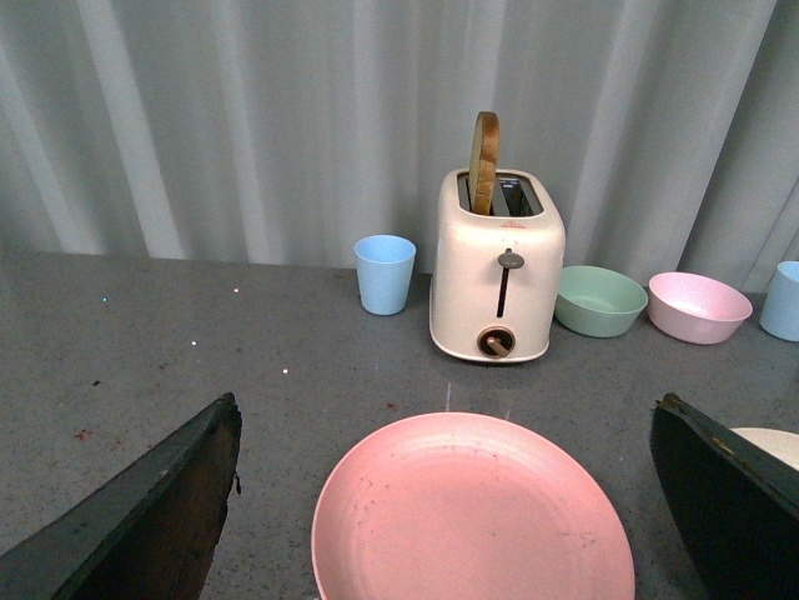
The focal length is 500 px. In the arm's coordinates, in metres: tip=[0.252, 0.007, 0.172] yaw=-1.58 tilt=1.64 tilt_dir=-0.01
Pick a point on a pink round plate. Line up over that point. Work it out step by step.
Pink round plate: pixel (473, 513)
Spot straight below the gripper: below the image
Error right in the image: about 0.058 m
Error up in the image: about 0.202 m
Image right, in the arm's axes = (cos(yaw), sin(yaw)) = (cos(-1.58), sin(-1.58)) = (-0.009, -1.000)
Image up, in the arm's axes = (-sin(yaw), cos(yaw)) = (1.000, -0.009)
Move = error right * image right + error up * image up = 0.058 * (-0.009, -1.000) + 0.202 * (1.000, -0.009) = (0.201, -0.060) m
Target = tip + move = (0.252, 0.007) + (0.201, -0.060) = (0.453, -0.053) m
Length of the move = sqrt(0.201^2 + (-0.060)^2) = 0.210 m
Lined up to begin with (within 0.02 m)? 0.210 >= 0.02, so no
